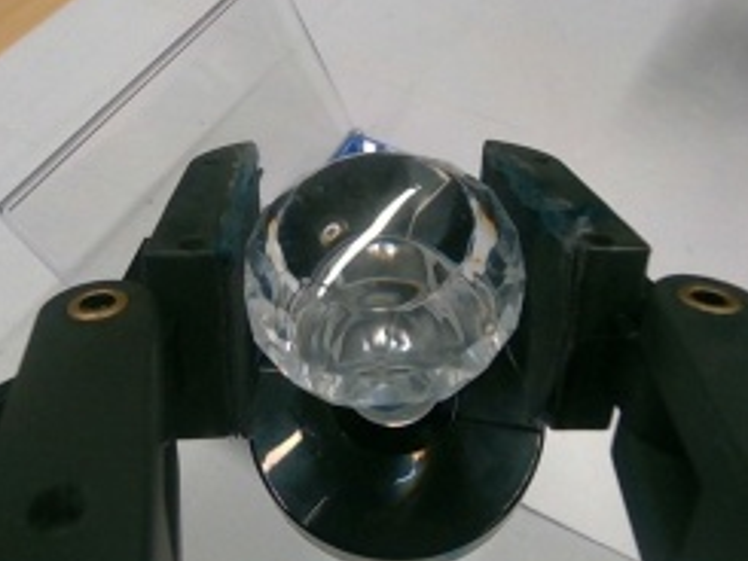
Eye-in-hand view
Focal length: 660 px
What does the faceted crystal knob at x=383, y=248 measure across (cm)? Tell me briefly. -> The estimated width of the faceted crystal knob at x=383, y=248 is 4.0 centimetres.
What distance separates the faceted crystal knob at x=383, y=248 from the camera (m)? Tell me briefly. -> In camera coordinates, the faceted crystal knob at x=383, y=248 has a depth of 0.097 metres.
